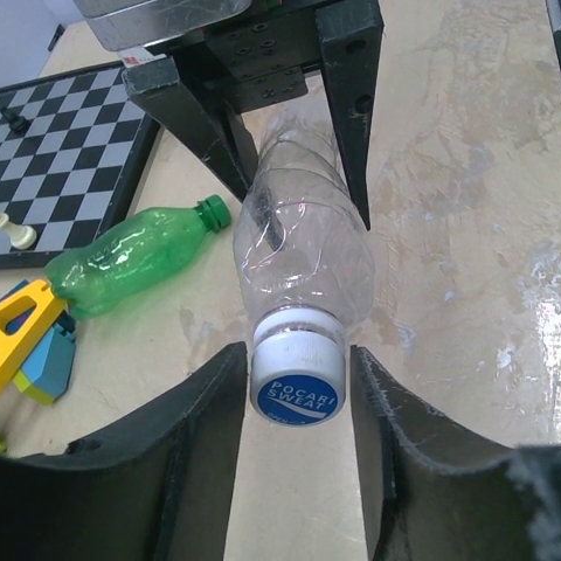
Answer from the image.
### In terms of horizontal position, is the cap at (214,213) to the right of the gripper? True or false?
False.

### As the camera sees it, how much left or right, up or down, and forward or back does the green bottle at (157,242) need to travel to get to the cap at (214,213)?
Right by 45 millimetres; up by 28 millimetres; forward by 20 millimetres.

